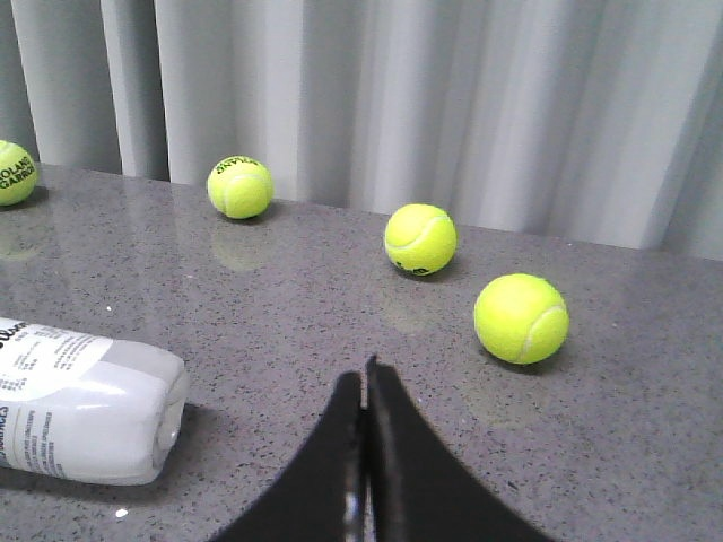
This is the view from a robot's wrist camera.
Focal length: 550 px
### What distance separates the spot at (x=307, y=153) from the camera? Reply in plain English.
It's about 638 millimetres away.

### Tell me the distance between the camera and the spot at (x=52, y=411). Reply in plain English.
Maybe 265 millimetres.

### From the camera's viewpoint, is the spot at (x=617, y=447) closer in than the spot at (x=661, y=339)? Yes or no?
yes

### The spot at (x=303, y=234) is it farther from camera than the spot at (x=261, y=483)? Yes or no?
yes

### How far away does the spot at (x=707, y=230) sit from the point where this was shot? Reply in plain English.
The camera is 624 millimetres from the spot at (x=707, y=230).

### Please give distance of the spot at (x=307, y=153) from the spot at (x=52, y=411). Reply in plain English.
It's about 429 millimetres.

